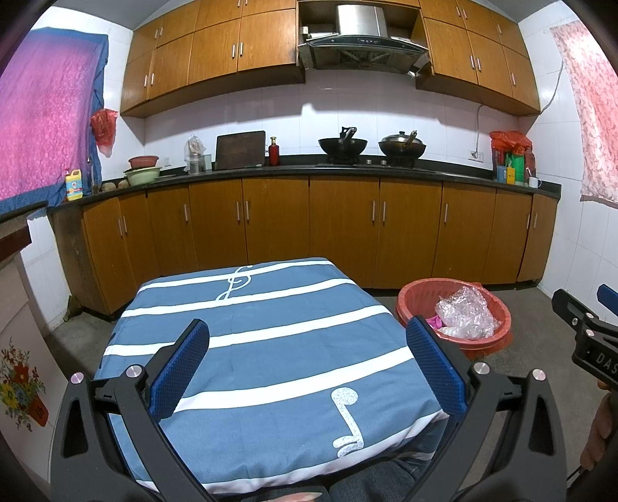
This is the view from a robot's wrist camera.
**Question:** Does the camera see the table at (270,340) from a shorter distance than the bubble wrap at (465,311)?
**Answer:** yes

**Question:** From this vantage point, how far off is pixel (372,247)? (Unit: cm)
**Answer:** 132.7

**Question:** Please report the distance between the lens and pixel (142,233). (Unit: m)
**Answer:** 1.340

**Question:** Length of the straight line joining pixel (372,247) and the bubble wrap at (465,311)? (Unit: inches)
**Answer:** 34.2

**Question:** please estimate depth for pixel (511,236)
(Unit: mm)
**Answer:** 1178

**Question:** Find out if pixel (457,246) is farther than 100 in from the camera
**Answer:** no

